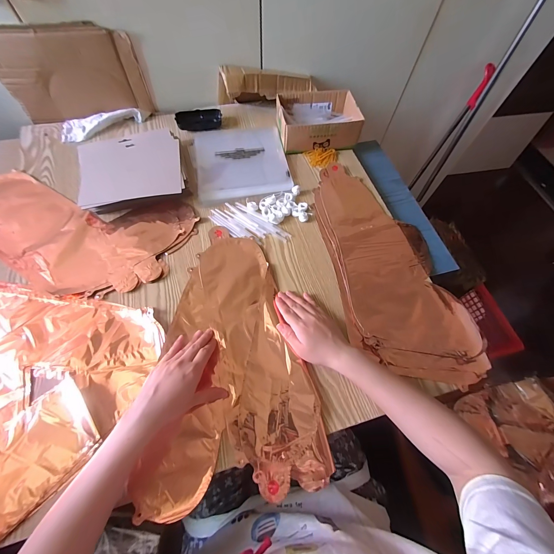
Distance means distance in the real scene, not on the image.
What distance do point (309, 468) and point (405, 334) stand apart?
256 mm

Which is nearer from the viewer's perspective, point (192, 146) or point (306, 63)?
point (192, 146)

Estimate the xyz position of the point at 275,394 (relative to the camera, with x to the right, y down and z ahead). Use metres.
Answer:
(-0.003, 0.177, 0.399)

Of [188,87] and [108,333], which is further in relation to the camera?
[188,87]

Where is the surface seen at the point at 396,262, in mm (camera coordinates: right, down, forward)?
(231, -28, 514)

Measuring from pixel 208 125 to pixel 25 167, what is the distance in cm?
41.8

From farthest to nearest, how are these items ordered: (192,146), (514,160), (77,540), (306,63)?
(514,160)
(306,63)
(192,146)
(77,540)

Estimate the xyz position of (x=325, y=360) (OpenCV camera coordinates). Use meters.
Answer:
(0.072, 0.123, 0.392)

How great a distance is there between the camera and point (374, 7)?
0.655 meters

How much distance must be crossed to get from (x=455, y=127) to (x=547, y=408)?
93.2 centimetres

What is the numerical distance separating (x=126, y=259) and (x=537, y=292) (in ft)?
7.303

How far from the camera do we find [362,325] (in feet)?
1.487

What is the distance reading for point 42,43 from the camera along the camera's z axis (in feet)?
1.750

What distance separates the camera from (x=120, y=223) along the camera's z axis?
533 mm

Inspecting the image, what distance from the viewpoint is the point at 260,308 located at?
0.457 meters

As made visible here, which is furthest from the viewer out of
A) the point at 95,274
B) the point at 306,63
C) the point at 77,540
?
the point at 306,63

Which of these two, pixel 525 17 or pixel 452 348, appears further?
pixel 525 17

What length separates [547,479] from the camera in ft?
2.158

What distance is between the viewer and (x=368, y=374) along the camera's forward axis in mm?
378

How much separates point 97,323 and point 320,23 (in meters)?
0.846

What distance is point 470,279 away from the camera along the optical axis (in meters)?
0.786

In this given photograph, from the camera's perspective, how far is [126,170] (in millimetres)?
540

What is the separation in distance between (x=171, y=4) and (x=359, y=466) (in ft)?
3.204
